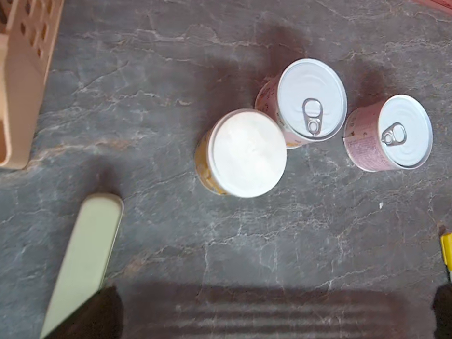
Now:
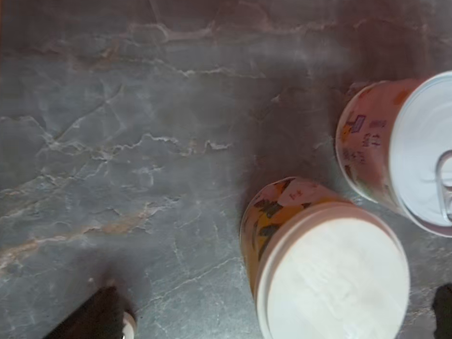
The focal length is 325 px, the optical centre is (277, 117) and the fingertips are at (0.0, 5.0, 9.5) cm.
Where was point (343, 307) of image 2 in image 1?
[251, 155]
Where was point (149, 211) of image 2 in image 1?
[138, 136]
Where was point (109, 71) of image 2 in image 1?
[121, 52]
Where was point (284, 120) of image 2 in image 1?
[224, 92]
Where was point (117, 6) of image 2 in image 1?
[130, 18]
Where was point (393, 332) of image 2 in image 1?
[276, 176]
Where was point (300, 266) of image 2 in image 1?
[230, 131]
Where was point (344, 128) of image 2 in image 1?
[259, 98]
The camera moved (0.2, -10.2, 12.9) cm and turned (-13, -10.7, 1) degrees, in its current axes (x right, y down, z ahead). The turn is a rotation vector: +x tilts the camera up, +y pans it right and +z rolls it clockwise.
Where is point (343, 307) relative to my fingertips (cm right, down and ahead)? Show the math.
Same point in image 1: (251, 155)
Lens distortion: small
Without the rotation = (251, 155) rotated by (13, 10.7, -1) degrees = (312, 81)
Shift in y = 81 - 307 = -226 px
Pixels from centre = 81 - 117 = -36 px
Depth = (focal length * move down - pixels from centre * move ahead) / shift = (325 * (-10.2) - (-36) * 12.9) / (-226) = (-3315 - (-464.4)) / (-226) = -2850.6 / (-226) = 12.6 cm
Right of the camera ≈ 2.6 cm
Down from the camera ≈ 6.9 cm
Offset = (right, down, depth) - fingertips = (2.6, 6.9, 12.6) - (0.0, 5.0, 9.5) = (2.6, 1.9, 3.1) cm
Is that point where the fingertips would close? no
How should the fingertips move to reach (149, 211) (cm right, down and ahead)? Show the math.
Same point in image 1: (138, 136)
Lens distortion: small
Without the rotation = (138, 136) rotated by (13, 10.7, -1) degrees = (204, 64)
Shift in y = 64 - 211 = -147 px
Pixels from centre = 64 - 117 = -53 px
Depth = (focal length * move down - pixels from centre * move ahead) / shift = (325 * (-10.2) - (-53) * 12.9) / (-147) = (-3315 - (-683.7)) / (-147) = -2631.3 / (-147) = 17.9 cm
Right of the camera ≈ -7.1 cm
Down from the camera ≈ 4.8 cm
Offset = (right, down, depth) - fingertips = (-7.1, 4.8, 17.9) - (0.0, 5.0, 9.5) = (-7.1, -0.2, 8.4) cm
Is that point where the fingertips would close? no
